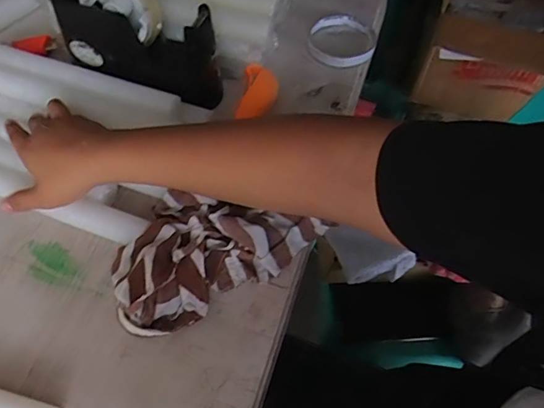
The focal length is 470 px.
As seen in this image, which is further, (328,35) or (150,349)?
(328,35)

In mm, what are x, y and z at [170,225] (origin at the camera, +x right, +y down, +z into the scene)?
(-93, 20, 421)

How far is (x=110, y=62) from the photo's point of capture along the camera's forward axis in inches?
20.15

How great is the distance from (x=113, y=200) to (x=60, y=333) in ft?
0.440

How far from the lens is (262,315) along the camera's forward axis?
410mm

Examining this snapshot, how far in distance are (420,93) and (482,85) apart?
0.117 meters

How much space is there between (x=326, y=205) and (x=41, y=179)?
0.244 meters

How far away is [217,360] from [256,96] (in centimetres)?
30.0

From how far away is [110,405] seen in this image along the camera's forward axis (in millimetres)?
357

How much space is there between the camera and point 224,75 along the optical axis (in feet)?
1.825

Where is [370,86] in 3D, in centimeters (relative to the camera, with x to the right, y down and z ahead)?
(23.3, -27.8, 118.4)

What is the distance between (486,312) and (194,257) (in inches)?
16.68

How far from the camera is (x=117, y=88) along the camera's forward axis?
1.601 feet

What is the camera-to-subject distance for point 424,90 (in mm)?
1057

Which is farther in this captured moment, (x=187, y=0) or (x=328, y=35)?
(x=328, y=35)

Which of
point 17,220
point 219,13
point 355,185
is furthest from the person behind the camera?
point 219,13

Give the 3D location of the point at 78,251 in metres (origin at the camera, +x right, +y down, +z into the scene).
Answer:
(-0.187, 0.045, 0.433)

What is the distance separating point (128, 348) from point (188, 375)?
5.7 centimetres

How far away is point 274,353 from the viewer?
15.72 inches

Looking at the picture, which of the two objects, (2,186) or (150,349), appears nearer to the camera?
(150,349)

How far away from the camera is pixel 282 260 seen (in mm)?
433

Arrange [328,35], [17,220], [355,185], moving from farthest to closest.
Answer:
[328,35], [17,220], [355,185]

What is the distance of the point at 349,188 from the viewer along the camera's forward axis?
0.356 meters
